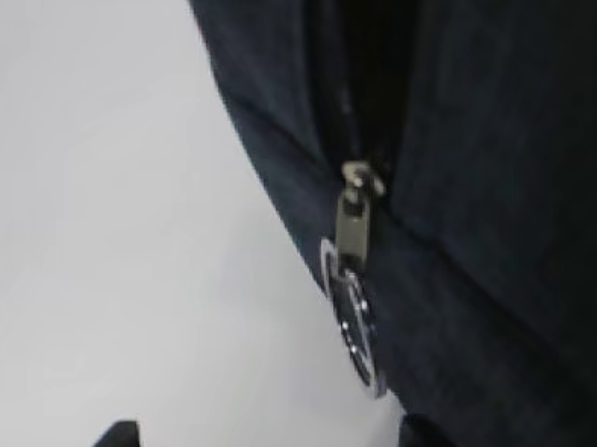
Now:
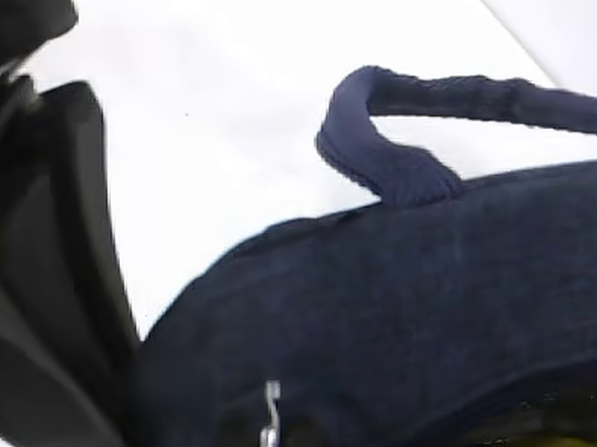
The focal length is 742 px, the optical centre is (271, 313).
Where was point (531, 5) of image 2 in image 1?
out of view
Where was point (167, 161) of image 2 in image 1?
out of view
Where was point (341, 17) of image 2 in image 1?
out of view
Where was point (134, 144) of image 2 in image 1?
out of view
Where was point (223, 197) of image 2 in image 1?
out of view
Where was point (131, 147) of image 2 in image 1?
out of view
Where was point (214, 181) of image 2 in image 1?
out of view
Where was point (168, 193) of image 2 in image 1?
out of view
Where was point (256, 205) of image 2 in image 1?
out of view
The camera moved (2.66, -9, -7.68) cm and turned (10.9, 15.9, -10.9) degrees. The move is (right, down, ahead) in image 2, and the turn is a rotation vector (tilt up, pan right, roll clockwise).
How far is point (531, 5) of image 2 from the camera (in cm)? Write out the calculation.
In image 1: out of view, so can't triangulate
Estimated depth ≈ 53.1 cm
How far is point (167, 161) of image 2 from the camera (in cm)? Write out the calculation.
In image 1: out of view, so can't triangulate
Estimated depth ≈ 43.2 cm
